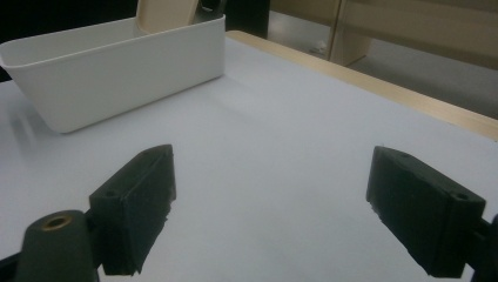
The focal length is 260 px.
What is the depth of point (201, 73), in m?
0.395
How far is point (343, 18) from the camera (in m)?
1.651
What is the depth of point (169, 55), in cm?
34.6
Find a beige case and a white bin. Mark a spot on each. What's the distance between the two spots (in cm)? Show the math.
Beige case: pixel (163, 14), depth ≈ 40.2 cm
White bin: pixel (91, 72), depth ≈ 29.6 cm
Difference in the image plane ≈ 13.0 cm
Depth difference = 40.2 - 29.6 = 10.6 cm
Distance = √(difference in the image plane² + depth difference²) = √(13.0² + 10.6²) = 16.8 cm
